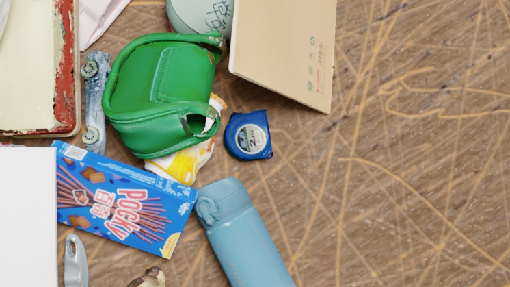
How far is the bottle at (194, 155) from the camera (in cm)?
68.2
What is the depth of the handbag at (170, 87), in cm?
64.4
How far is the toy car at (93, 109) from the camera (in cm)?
67.8
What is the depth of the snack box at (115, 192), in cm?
65.8
